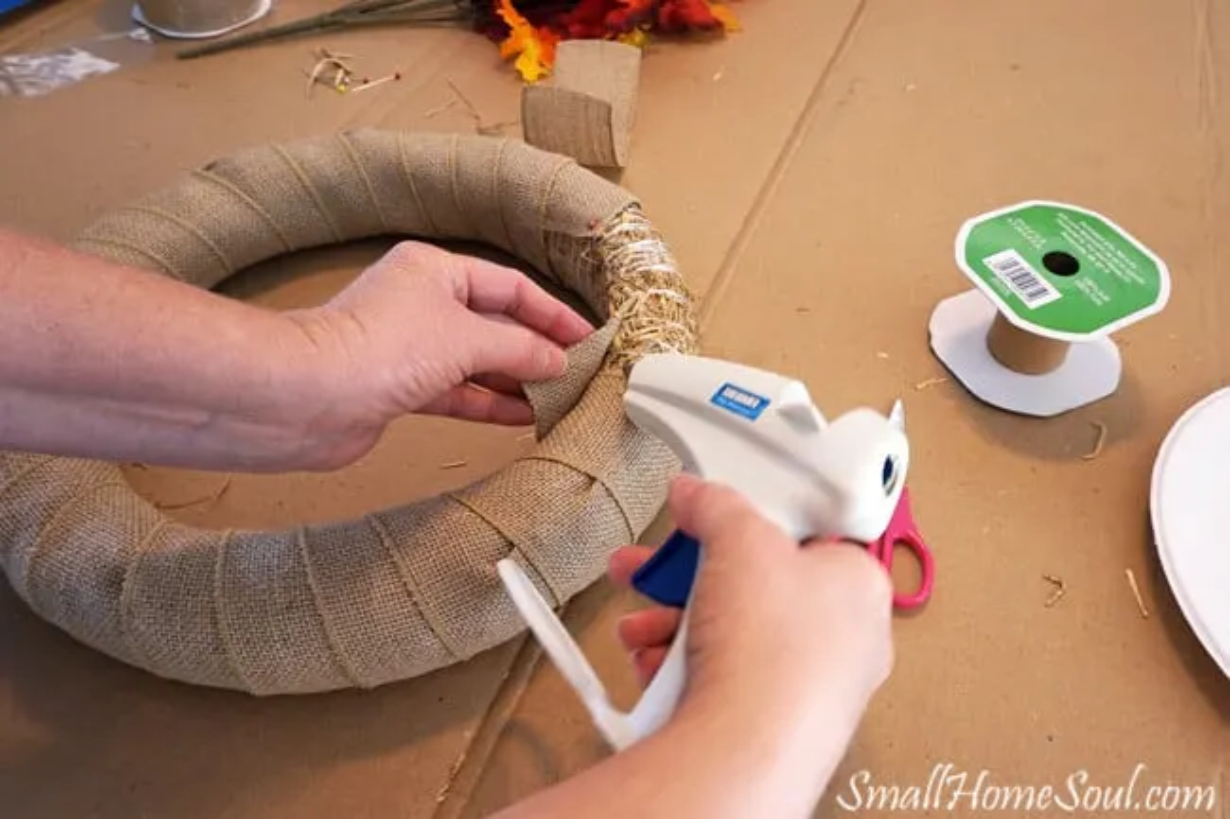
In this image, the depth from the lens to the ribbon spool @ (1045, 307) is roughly 67.2 centimeters.
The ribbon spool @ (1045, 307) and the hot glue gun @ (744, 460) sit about 21.5 centimeters from each other.
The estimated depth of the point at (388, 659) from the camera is 61.0 centimeters.
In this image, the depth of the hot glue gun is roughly 52.2 centimeters.
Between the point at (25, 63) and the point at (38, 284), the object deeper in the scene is the point at (25, 63).
